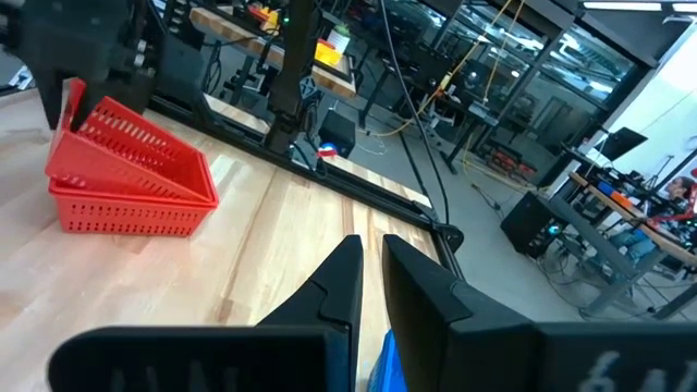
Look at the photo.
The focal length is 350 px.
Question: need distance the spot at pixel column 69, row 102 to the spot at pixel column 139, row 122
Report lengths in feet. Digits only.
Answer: 0.5

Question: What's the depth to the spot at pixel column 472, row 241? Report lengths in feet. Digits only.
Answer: 10.4

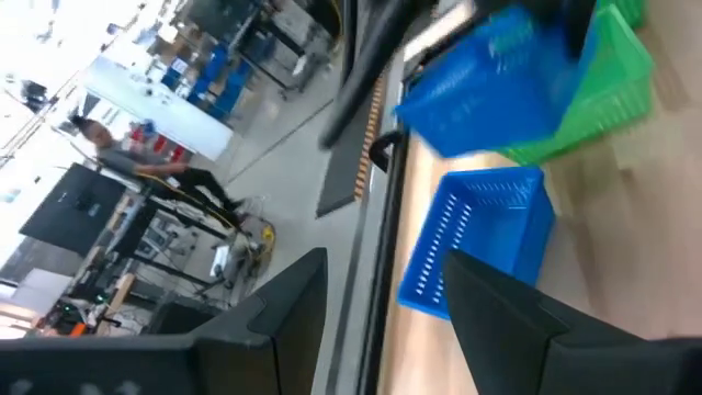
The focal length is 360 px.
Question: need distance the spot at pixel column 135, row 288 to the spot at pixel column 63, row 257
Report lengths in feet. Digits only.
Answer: 1.8

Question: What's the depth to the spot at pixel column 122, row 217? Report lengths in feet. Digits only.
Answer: 9.6

